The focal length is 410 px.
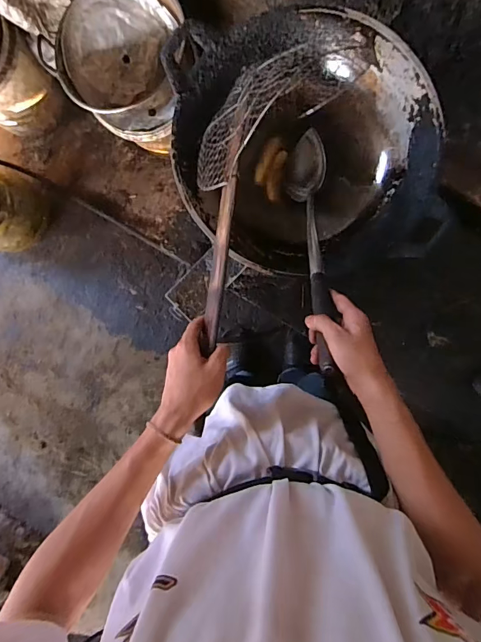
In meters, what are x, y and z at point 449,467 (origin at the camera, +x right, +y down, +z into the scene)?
(0.933, 0.655, 1.847)

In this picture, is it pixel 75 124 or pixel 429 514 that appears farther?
pixel 75 124

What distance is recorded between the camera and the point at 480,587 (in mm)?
402

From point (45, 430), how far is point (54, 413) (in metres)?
0.094

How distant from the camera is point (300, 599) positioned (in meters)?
0.275

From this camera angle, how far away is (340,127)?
79.4 centimetres

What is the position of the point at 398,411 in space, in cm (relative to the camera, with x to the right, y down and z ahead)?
(17.5, 10.0, 45.7)

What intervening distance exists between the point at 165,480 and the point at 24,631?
0.208 m

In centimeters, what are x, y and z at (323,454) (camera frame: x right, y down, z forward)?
(9.5, 15.4, 47.7)

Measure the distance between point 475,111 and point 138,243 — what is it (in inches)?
45.12

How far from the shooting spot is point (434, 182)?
0.679 metres

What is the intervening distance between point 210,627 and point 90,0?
132.9 centimetres

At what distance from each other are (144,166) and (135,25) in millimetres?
532

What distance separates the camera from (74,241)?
163.1 cm

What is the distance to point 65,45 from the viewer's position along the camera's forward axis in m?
1.069

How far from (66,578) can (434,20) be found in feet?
3.625

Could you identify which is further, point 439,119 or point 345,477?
point 439,119

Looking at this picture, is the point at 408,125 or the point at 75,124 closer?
the point at 408,125

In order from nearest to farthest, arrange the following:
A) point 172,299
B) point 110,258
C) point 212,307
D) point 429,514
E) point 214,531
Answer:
point 214,531 < point 429,514 < point 212,307 < point 172,299 < point 110,258

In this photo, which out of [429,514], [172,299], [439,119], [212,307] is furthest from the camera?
[172,299]

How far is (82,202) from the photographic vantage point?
1.601 metres

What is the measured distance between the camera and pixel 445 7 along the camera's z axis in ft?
2.588

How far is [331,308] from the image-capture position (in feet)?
1.825
